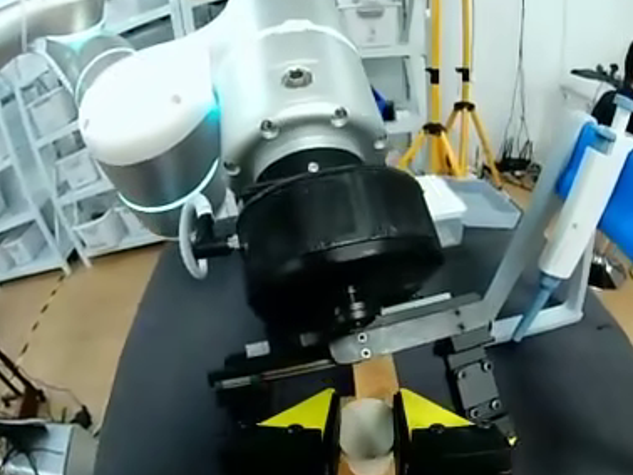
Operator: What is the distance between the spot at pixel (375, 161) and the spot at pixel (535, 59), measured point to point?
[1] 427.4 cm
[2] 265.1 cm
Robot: [2] 265.1 cm
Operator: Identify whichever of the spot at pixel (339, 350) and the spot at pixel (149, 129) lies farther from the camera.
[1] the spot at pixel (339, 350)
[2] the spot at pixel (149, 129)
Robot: [2] the spot at pixel (149, 129)
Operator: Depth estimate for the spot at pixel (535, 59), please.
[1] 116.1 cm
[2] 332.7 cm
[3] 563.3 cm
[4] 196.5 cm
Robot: [4] 196.5 cm
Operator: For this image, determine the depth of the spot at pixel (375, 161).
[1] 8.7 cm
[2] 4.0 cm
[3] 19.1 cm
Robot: [3] 19.1 cm
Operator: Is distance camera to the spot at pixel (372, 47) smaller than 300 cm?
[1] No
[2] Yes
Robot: [2] Yes
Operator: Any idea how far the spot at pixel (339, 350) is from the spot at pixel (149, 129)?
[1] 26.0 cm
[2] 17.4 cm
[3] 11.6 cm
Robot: [2] 17.4 cm
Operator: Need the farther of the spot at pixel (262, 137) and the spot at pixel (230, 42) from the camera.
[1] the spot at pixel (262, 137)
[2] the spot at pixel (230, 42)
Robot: [2] the spot at pixel (230, 42)
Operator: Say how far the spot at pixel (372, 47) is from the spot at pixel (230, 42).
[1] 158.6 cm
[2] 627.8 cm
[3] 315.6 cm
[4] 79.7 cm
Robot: [1] 158.6 cm
